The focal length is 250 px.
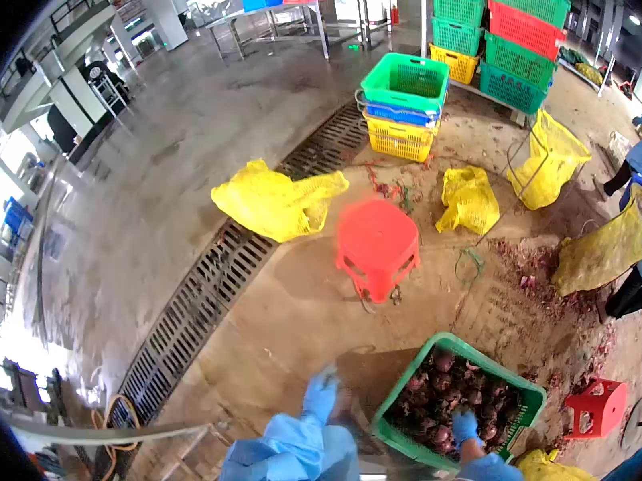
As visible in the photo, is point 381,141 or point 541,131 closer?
point 541,131

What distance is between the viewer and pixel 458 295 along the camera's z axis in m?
0.954

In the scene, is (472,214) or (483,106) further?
(483,106)

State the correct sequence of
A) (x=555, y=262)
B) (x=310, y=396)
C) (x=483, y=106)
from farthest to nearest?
(x=483, y=106), (x=555, y=262), (x=310, y=396)

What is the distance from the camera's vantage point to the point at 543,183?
74.0cm

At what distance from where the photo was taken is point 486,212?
99.3 cm

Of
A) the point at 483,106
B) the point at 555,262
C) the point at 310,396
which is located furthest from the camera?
the point at 483,106

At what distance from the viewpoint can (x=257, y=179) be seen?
3.528ft

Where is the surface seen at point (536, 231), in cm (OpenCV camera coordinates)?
(114.2, -5.2, 94.4)

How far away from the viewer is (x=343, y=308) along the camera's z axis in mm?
1051

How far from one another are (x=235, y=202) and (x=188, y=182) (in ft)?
2.586

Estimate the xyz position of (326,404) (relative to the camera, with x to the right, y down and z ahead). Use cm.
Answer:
(0.5, 35.3, 44.4)

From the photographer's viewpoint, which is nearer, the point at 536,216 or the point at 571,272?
the point at 571,272

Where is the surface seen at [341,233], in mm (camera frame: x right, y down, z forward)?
(78, -26, 934)

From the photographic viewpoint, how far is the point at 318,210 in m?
1.141

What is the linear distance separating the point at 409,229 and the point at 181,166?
5.788 ft

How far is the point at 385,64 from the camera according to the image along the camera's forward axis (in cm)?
123.0

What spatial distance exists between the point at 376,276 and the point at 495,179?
3.119ft

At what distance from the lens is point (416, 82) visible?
1244 millimetres

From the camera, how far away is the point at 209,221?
1.429m

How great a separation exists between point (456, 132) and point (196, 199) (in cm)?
180.4

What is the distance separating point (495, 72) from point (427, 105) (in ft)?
2.815

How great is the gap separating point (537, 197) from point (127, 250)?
2669mm
